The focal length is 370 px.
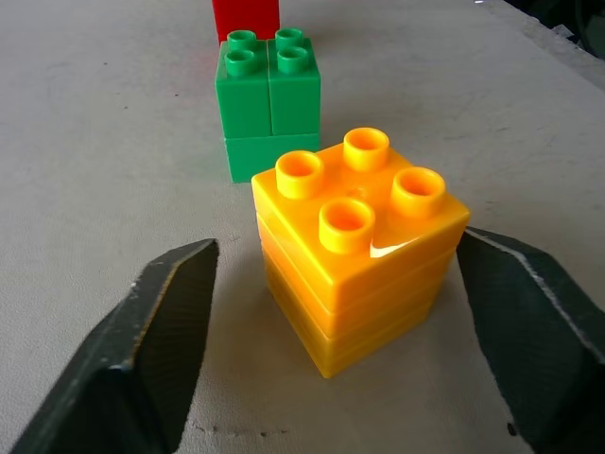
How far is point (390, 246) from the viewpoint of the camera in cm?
7.1

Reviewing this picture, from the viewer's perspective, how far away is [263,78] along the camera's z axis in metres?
0.111

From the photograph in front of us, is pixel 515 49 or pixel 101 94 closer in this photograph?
pixel 101 94

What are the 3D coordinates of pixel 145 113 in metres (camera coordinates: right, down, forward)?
(-0.067, -0.050, 0.160)

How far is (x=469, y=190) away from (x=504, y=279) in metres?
0.052

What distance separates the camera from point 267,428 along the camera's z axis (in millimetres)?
80

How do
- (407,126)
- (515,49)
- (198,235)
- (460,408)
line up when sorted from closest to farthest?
(460,408) → (198,235) → (407,126) → (515,49)

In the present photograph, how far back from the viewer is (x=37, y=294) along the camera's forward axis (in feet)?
0.330

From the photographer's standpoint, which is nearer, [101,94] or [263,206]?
[263,206]

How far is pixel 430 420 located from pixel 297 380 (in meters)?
0.030

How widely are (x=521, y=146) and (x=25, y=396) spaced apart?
170 millimetres

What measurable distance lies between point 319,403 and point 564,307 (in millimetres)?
52

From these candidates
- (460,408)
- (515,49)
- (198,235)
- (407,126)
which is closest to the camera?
(460,408)

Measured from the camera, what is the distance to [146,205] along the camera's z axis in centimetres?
12.3

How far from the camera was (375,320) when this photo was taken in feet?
0.266

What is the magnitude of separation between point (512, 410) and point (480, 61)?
0.588 ft

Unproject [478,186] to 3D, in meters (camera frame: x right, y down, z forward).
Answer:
(0.059, -0.014, 0.124)

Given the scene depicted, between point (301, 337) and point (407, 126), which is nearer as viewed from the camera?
point (301, 337)

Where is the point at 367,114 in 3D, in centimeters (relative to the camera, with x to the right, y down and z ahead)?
(2.7, -4.7, 15.5)

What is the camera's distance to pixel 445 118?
0.503ft

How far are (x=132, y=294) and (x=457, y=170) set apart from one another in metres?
0.110

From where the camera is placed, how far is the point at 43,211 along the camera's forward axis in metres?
0.121

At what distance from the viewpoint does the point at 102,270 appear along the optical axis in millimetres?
105
